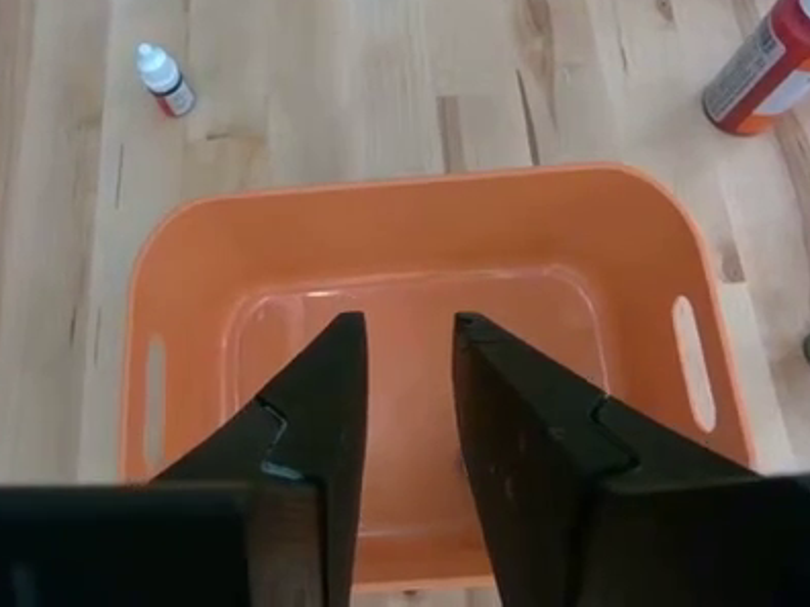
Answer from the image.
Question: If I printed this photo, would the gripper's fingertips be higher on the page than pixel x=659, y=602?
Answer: yes

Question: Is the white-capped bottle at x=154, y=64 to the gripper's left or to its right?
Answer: left

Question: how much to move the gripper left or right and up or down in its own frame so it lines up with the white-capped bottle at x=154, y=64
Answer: left by 10.9 centimeters; up by 2.1 centimeters

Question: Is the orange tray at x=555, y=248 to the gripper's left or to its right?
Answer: right

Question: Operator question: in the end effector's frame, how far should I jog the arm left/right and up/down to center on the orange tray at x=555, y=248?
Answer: right by 7.5 centimeters; down by 5.2 centimeters

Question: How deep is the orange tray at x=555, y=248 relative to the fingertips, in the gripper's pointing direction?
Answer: approximately 17.7 centimeters

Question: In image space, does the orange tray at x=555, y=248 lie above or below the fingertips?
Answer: above

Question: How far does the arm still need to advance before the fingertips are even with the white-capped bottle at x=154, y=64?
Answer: approximately 23.1 centimeters

